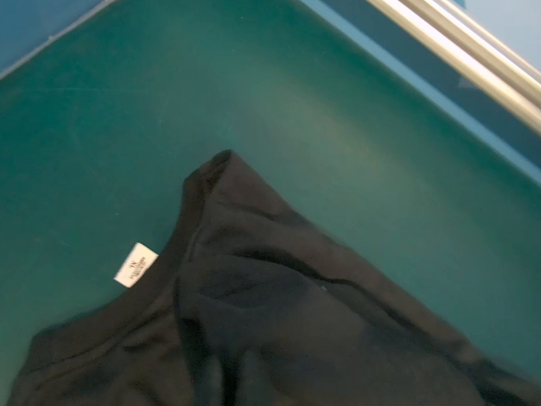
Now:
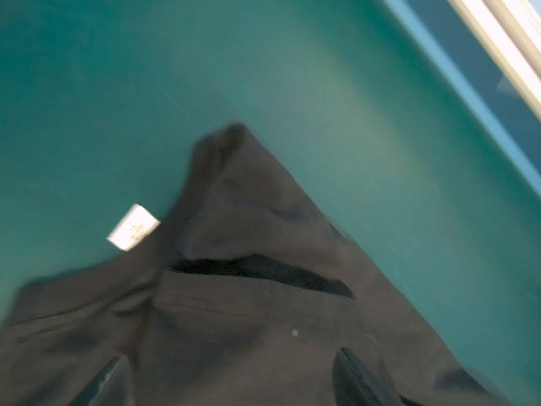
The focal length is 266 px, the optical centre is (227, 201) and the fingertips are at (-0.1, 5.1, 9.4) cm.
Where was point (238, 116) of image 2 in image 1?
[223, 148]
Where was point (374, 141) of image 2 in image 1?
[354, 153]
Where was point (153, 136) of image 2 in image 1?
[147, 180]
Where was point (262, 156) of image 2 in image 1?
[249, 172]
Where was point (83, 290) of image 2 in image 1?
[94, 330]
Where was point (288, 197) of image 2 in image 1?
[278, 205]
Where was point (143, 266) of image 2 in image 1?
[148, 300]
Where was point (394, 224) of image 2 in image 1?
[389, 226]
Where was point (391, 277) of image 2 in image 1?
[396, 279]
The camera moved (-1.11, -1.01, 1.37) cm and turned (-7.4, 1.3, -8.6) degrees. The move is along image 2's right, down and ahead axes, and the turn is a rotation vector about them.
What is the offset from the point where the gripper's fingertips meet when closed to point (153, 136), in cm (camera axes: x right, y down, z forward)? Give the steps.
Match in image 1: (147, 180)
Lens distortion: small
With the camera's turn undone = (147, 180) rotated by (7.4, -1.3, 8.6) degrees = (145, 132)
Disparity in x = 145 − 153 = -8 px, too small to triangulate
Depth by eye ≈ 20.2 cm
Right of the camera ≈ -5.6 cm
Down from the camera ≈ -4.6 cm
From the fingertips = (right, down, depth) − fingertips = (-5.6, -4.6, 20.2) − (-0.1, 5.1, 9.4) = (-5.5, -9.7, 10.8) cm
Would the fingertips close on that exact spot? no
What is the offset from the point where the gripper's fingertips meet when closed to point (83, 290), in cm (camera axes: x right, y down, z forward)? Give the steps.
Match in image 1: (94, 330)
Lens distortion: small, but non-square pixels can throw off triangulation
Depth by eye ≈ 16.9 cm
Right of the camera ≈ -9.2 cm
Down from the camera ≈ 5.3 cm
From the fingertips = (right, down, depth) − fingertips = (-9.2, 5.3, 16.9) − (-0.1, 5.1, 9.4) = (-9.1, 0.2, 7.5) cm
Would the fingertips close on that exact spot? no
